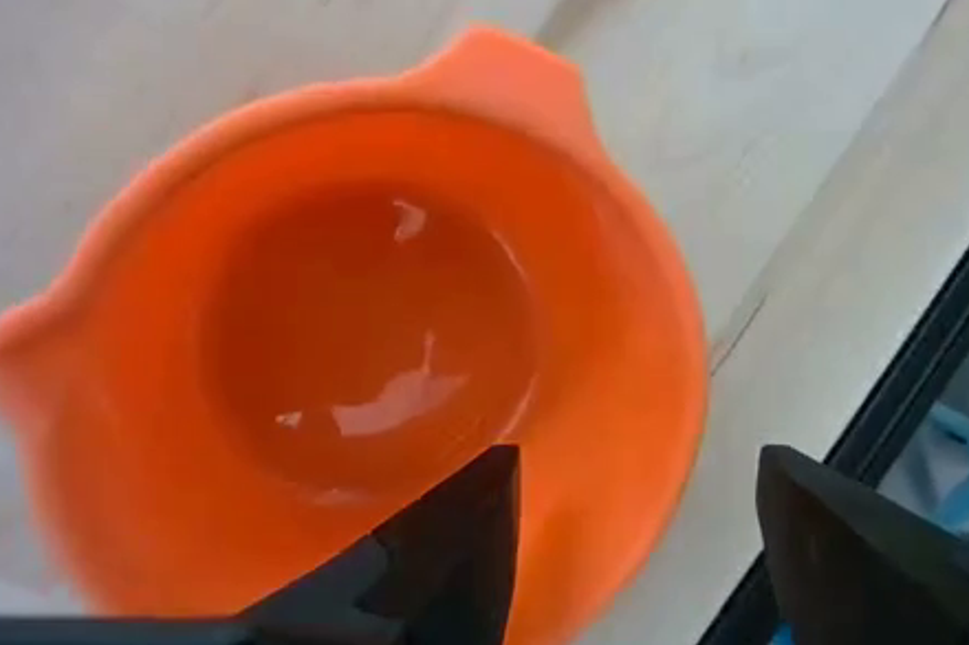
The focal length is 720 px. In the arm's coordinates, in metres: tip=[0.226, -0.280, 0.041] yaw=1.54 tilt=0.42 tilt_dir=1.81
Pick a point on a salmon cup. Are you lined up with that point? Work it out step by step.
Salmon cup: at (371, 373)
Where the gripper would land: (642, 475)
Error right in the picture ≈ -0.035 m
Error up in the picture ≈ 0.009 m
Picture right, in the arm's axes = (cos(yaw), sin(yaw)) = (cos(1.54), sin(1.54)) = (0.031, 1.000)
Picture up, in the arm's axes = (-sin(yaw), cos(yaw)) = (-1.000, 0.031)
Move = error right · picture right + error up · picture up = -0.035 · (0.031, 1.000) + 0.009 · (-1.000, 0.031) = (-0.010, -0.035) m
Goal = tip + move = (0.226, -0.280) + (-0.010, -0.035) = (0.216, -0.315) m
Length of the move = √((-0.010)² + (-0.035)²) = 0.036 m
Lined up (within 0.02 m)? 0.036 ≥ 0.02, so no
